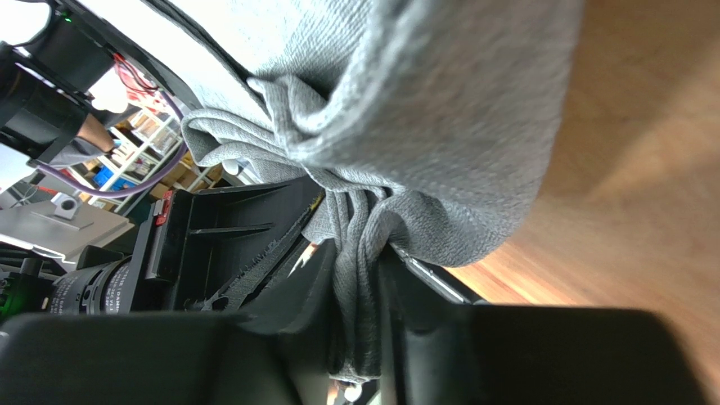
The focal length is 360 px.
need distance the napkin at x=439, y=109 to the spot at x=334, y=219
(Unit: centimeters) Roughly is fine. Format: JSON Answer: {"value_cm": 9}
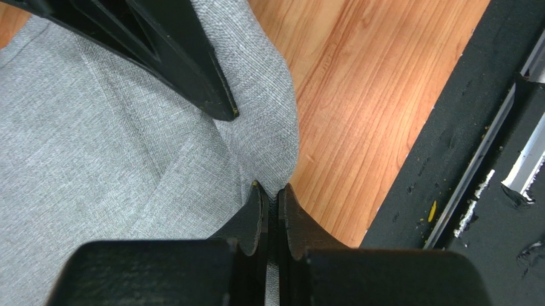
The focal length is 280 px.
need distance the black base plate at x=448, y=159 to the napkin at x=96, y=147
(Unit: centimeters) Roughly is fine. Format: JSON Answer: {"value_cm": 21}
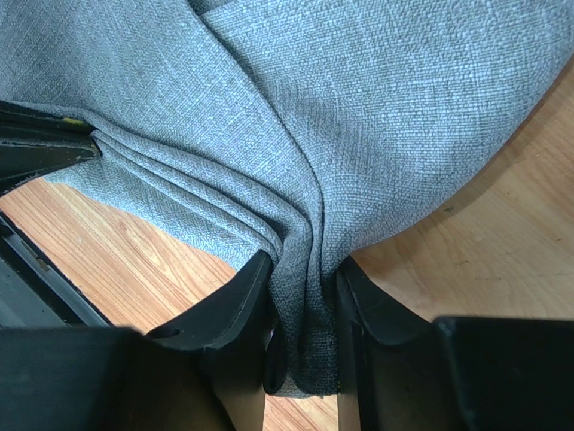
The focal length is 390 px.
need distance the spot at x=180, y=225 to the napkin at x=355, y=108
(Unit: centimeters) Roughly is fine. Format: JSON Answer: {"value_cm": 9}
